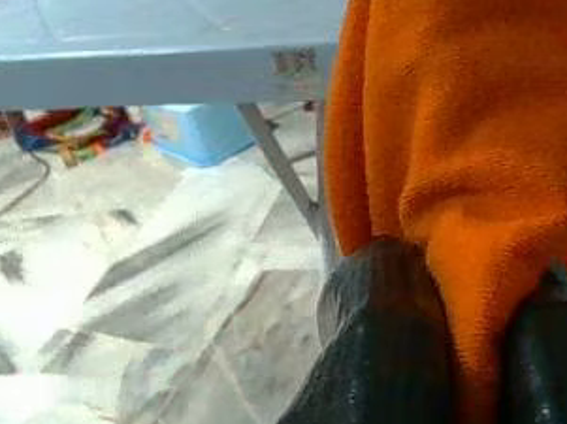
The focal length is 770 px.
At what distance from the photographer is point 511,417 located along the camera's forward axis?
62 millimetres

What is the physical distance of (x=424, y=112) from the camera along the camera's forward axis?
92 mm

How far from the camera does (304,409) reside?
0.209ft

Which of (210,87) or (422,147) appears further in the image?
(210,87)

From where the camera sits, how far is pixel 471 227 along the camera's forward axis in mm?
78

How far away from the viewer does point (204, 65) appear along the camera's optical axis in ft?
1.75

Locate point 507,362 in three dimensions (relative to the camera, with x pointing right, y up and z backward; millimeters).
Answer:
(20, -13, -65)

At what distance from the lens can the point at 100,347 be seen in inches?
57.09

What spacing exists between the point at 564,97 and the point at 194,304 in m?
1.43

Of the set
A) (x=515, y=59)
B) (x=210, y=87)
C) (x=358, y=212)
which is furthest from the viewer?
(x=210, y=87)

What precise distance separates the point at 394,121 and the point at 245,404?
3.873ft

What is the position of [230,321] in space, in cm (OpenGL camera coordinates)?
(-9.5, -20.2, -142.8)

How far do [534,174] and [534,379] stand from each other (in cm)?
2.9

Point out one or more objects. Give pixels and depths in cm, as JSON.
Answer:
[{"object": "orange cloth", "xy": [488, 104], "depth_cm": 8.9}]

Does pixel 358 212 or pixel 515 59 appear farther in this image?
pixel 358 212

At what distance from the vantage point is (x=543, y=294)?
70 millimetres

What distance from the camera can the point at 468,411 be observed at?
64 mm

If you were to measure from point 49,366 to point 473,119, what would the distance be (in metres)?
1.45
